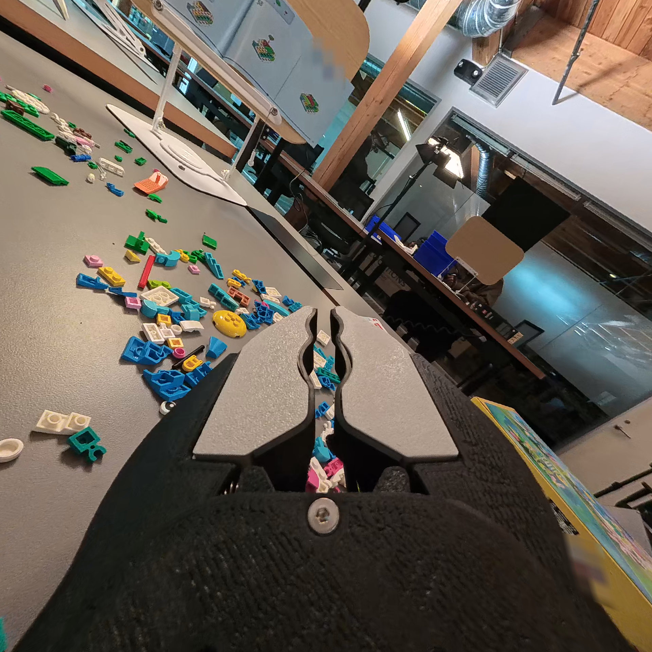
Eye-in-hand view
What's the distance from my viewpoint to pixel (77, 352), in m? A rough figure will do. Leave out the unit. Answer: 0.14
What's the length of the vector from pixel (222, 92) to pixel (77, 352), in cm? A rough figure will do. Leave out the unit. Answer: 398
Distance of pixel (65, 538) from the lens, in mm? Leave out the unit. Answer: 96
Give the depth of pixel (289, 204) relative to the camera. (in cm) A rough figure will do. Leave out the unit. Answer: 377
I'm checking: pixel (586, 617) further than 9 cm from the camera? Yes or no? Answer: no
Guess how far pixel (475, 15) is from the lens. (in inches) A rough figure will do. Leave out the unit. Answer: 94
